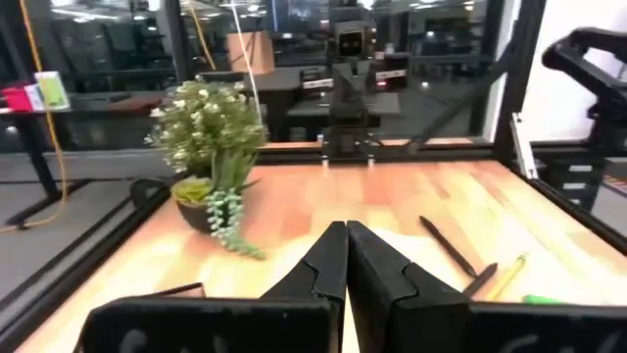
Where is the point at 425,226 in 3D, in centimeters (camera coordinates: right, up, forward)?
(17.3, -7.3, 50.3)

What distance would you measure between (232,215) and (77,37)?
12.028ft

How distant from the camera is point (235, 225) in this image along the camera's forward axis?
1.562 ft

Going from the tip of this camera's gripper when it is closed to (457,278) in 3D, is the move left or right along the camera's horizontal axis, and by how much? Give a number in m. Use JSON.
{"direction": "right", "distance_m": 0.164}

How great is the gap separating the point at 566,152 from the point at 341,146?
53.0cm

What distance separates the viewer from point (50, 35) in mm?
3037

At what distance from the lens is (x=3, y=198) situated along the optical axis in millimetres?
2667

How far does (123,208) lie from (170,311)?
9.389 ft

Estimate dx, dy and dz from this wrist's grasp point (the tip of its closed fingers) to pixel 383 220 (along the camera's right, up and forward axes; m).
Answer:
(0.101, -0.047, 0.417)

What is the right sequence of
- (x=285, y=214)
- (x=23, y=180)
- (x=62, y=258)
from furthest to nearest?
(x=23, y=180)
(x=62, y=258)
(x=285, y=214)

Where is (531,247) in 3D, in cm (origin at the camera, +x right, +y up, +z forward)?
(30.4, -9.5, 44.4)

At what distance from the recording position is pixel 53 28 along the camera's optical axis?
3.02 meters

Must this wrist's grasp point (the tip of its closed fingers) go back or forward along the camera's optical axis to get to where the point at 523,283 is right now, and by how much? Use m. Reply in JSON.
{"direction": "forward", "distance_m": 0.269}

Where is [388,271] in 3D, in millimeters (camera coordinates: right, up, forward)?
(15, -20, 68)

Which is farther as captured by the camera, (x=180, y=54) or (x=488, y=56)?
(x=488, y=56)

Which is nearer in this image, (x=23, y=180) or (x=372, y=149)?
(x=372, y=149)

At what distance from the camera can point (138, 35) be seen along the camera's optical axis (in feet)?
10.04

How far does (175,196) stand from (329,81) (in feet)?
1.01

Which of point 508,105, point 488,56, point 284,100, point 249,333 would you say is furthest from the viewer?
point 488,56

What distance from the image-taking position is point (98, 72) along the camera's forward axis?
10.337ft

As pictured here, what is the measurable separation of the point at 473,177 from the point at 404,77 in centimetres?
27.7

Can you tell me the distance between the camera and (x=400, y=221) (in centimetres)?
52.1

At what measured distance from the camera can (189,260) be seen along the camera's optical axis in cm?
45.1

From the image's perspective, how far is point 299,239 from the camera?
486 mm

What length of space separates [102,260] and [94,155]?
393.0 cm

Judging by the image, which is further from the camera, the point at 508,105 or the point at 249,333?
the point at 508,105

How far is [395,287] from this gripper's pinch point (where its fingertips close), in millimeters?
48
